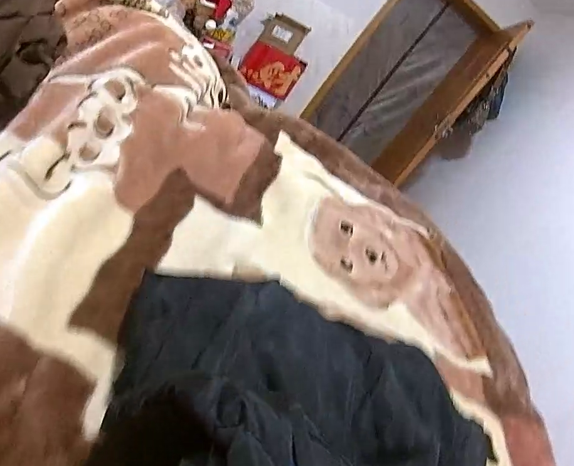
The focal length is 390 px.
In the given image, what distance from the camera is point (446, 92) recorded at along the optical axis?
2633mm

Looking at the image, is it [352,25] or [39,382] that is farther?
[352,25]

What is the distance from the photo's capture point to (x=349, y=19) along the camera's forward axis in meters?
2.540

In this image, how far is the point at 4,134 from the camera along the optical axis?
45.6cm

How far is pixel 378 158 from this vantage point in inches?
131.36

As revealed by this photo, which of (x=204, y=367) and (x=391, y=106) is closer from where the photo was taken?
(x=204, y=367)

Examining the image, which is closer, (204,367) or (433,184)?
(204,367)

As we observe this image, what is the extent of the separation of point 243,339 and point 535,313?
169.3cm

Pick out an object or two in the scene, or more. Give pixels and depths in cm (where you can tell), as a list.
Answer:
- black padded jacket (315, 353)
- wooden door (452, 101): 233.2 cm

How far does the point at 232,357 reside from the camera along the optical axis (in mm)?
320

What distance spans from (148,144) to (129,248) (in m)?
0.207

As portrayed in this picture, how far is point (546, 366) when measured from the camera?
4.330 ft

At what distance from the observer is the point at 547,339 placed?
4.553ft

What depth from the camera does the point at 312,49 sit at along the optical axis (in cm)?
263.6

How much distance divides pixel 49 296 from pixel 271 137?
88.6cm

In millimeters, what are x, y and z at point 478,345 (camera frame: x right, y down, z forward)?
(471, 250, 829)

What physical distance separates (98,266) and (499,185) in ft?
7.622

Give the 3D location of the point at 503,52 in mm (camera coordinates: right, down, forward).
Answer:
(1354, -1222, 1985)
